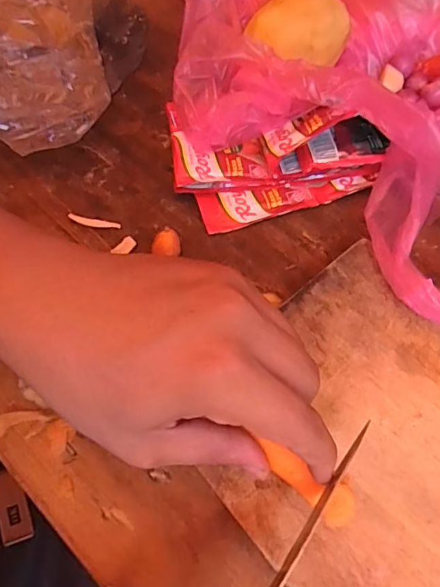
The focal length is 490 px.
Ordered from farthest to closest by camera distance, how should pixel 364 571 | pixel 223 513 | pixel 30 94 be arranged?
1. pixel 30 94
2. pixel 223 513
3. pixel 364 571

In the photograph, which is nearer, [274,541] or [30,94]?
[274,541]

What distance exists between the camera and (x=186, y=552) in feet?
0.80

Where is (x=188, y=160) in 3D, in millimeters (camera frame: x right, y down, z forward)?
(-21, -90, 332)

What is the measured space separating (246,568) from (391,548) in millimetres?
70

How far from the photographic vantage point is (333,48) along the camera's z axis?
324 mm

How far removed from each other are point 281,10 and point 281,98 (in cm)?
6.3

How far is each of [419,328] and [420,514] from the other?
97 mm

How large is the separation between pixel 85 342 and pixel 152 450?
55 mm

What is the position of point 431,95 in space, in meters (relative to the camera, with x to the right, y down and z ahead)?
(0.150, -0.140, 0.332)

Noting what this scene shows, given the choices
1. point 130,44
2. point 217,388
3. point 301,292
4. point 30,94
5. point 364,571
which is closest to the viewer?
point 217,388

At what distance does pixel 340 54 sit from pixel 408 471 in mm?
274

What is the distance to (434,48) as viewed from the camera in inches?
13.90

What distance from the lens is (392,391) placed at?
261 mm

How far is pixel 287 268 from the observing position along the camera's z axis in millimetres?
313

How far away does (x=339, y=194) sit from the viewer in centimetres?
33.5

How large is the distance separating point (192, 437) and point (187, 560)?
0.238 ft

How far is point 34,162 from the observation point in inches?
13.82

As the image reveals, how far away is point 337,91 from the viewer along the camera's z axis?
0.29 metres

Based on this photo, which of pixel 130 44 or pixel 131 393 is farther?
pixel 130 44

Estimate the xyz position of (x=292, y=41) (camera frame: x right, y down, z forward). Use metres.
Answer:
(0.048, -0.168, 0.318)

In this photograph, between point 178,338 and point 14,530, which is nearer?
point 178,338

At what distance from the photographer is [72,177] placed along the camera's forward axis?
0.35m
